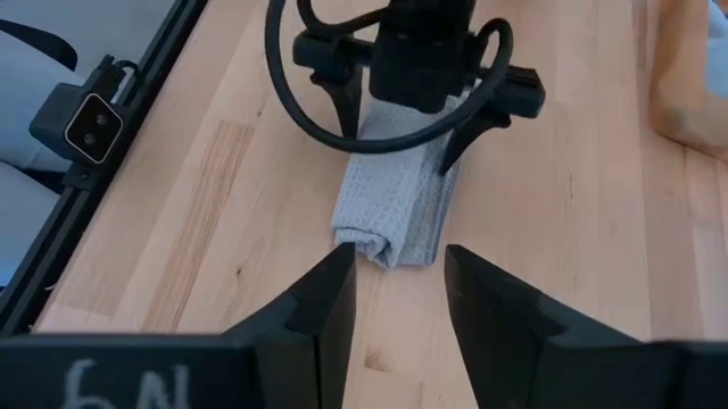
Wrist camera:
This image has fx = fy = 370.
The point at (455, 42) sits 0.21m from the camera.
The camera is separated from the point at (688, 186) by 0.38m.
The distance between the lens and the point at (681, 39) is 0.39m.
